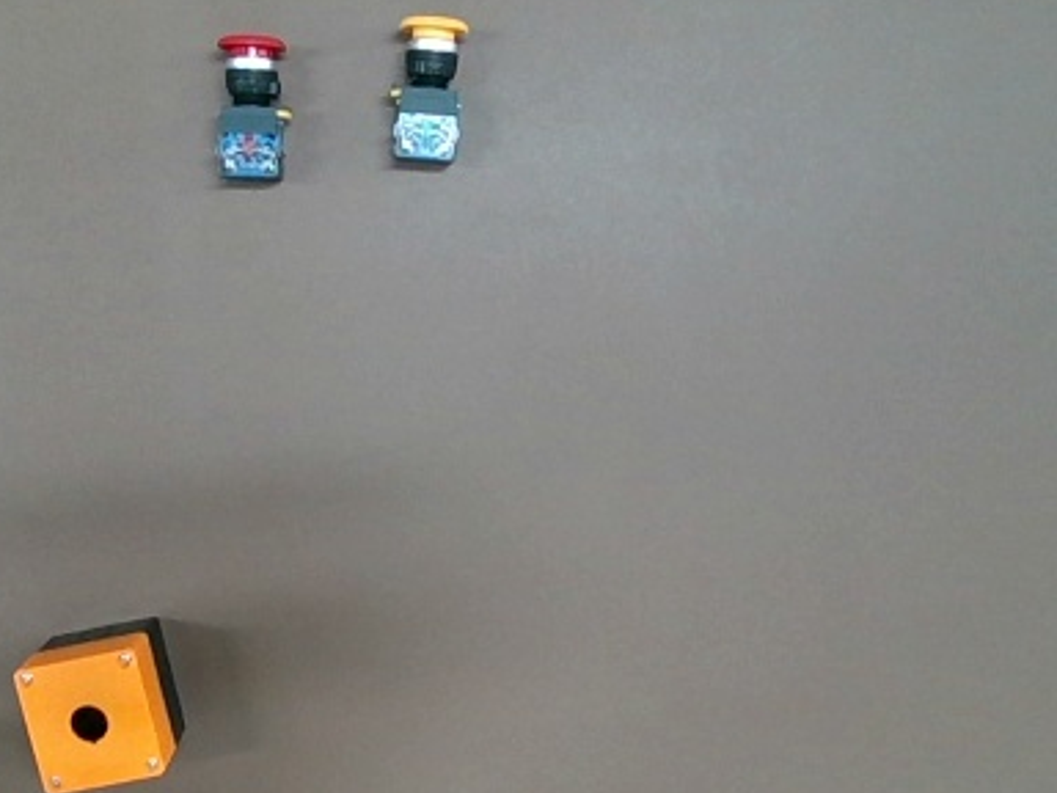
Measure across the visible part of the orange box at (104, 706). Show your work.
True span ≈ 8.6 cm
Opposite edges: (26, 728), (175, 688)
Span in the image = √((175 − 26)² + (728 − 688)²) = 154 px
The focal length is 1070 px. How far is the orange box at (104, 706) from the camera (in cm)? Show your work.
Depth = focal length × true span ÷ span in the image = 1070 × 8.6 ÷ 154 = 59.8 cm
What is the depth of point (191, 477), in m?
0.65
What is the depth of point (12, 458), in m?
0.65
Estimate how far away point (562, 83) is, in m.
0.62
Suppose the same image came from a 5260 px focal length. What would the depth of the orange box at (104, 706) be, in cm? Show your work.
Depth = focal length × true span ÷ span in the image = 5260 × 8.6 ÷ 154 = 293.7 cm
